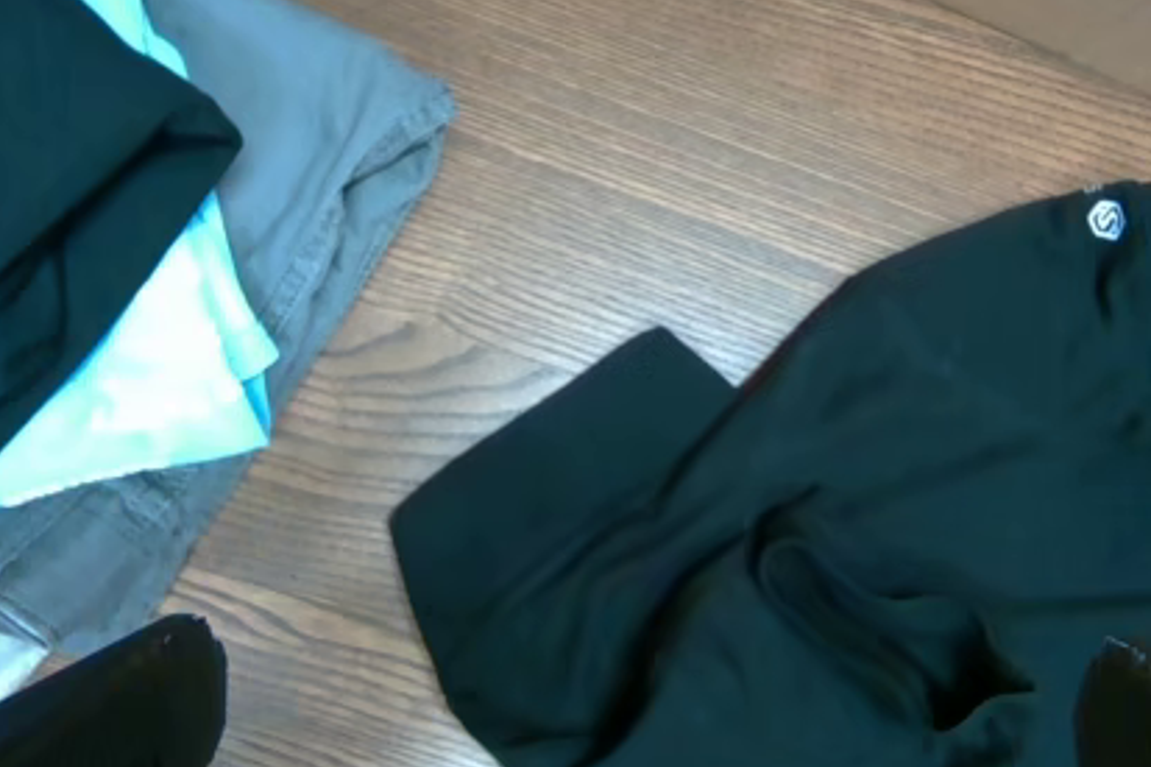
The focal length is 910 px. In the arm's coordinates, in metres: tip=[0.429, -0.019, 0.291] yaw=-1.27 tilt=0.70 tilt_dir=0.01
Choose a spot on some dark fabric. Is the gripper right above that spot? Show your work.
Dark fabric: pixel (776, 587)
Going straight down, the gripper lands at: (487, 572)
Error right in the image ≈ 0.122 m
Error up in the image ≈ -0.005 m
Image right, in the arm's axes = (cos(yaw), sin(yaw)) = (cos(-1.27), sin(-1.27)) = (0.296, -0.955)
Image up, in the arm's axes = (-sin(yaw), cos(yaw)) = (0.955, 0.296)
Move = error right × image right + error up × image up = 0.122 × (0.296, -0.955) + (-0.005) × (0.955, 0.296) = (0.031, -0.118) m
New position = tip + move = (0.429, -0.019) + (0.031, -0.118) = (0.460, -0.137) m
Distance to move = √(0.031² + (-0.118)²) = 0.122 m
Lined up (within 0.02 m)? 0.122 ≥ 0.02, so no
